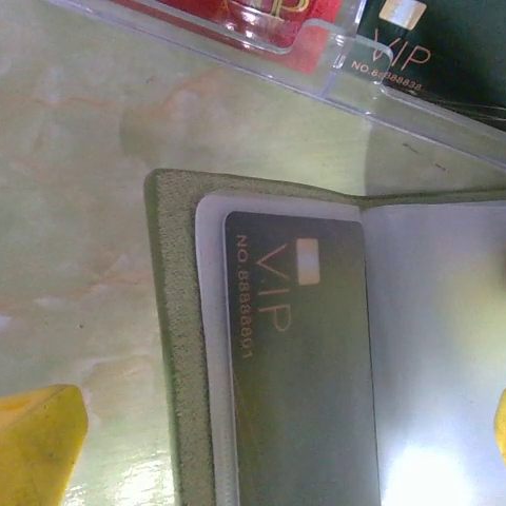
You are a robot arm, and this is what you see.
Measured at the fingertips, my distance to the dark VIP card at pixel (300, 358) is 6 millimeters.
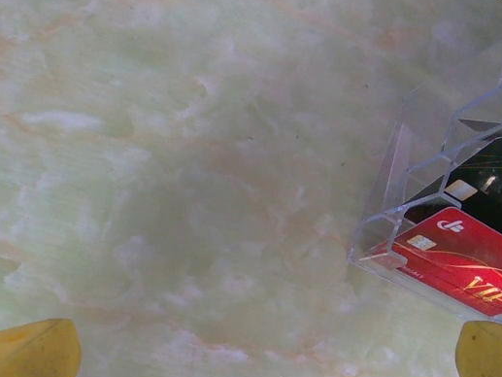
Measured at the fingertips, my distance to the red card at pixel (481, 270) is 134 millimeters.
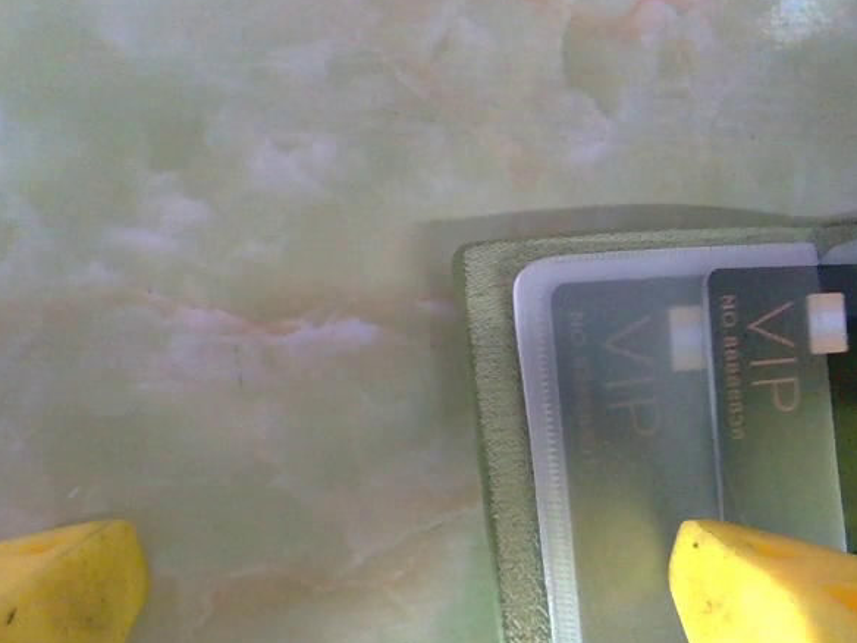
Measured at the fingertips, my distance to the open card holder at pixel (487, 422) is 21 millimeters.
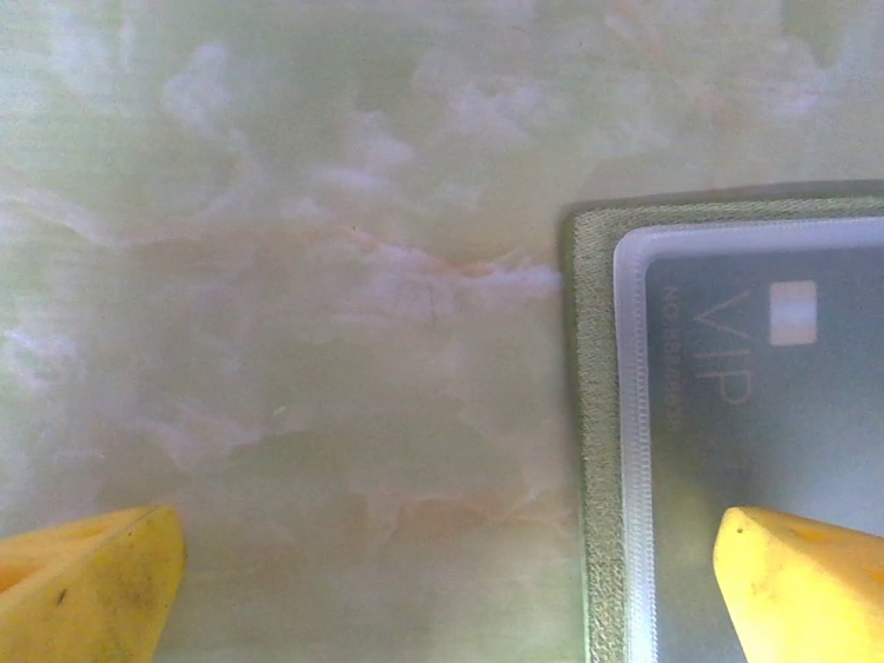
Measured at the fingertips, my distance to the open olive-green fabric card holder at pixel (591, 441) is 29 millimeters.
